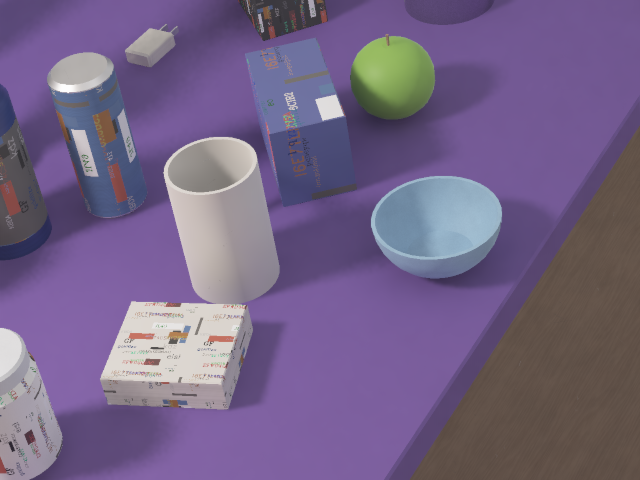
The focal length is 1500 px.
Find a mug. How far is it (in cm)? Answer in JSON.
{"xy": [222, 219], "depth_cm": 108.7}
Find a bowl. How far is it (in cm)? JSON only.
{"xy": [437, 225], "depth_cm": 116.6}
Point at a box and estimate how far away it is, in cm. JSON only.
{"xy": [301, 122], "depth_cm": 117.9}
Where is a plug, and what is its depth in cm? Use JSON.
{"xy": [151, 46], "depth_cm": 141.0}
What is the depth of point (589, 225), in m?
2.593
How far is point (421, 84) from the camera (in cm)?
125.6
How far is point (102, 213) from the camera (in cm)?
123.5
